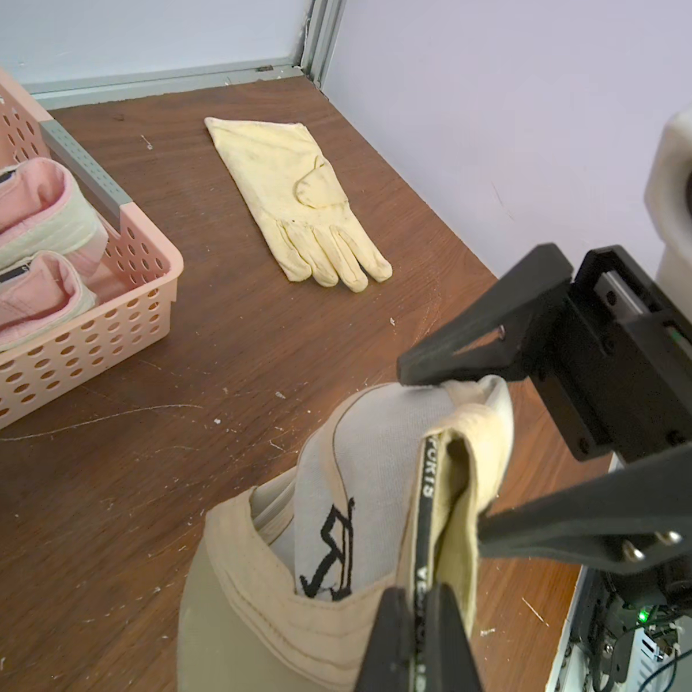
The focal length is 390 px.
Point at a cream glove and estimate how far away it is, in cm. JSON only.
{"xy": [283, 174], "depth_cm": 48.5}
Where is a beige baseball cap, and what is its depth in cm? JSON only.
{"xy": [309, 541], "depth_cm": 16.5}
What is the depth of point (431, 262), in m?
0.56
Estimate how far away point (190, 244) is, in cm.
39.0
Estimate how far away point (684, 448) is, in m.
0.11
